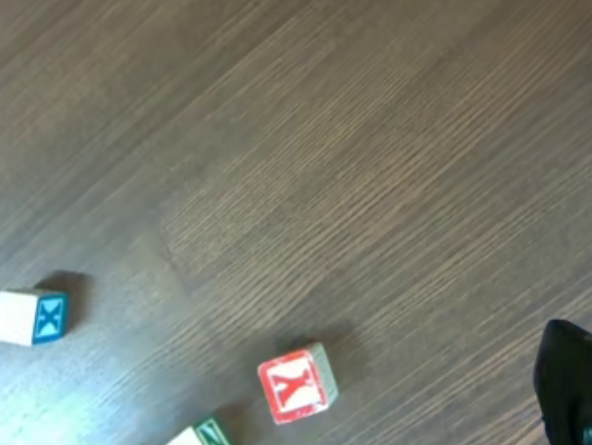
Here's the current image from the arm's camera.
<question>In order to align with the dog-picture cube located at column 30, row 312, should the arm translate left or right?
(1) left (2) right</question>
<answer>1</answer>
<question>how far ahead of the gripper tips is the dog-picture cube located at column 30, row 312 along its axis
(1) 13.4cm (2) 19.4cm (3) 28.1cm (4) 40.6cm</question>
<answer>2</answer>
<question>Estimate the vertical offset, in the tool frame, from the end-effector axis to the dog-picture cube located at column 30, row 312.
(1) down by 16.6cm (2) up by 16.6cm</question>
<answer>1</answer>
